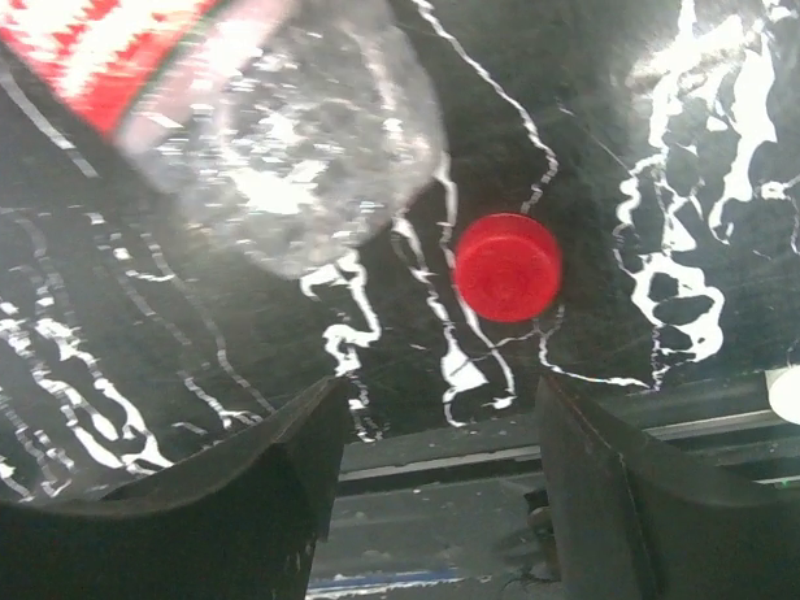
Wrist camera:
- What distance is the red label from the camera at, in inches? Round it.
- 4 in
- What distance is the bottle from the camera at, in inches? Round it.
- 6 in
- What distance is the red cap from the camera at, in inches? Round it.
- 7 in
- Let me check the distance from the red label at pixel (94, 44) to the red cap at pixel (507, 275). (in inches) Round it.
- 4 in
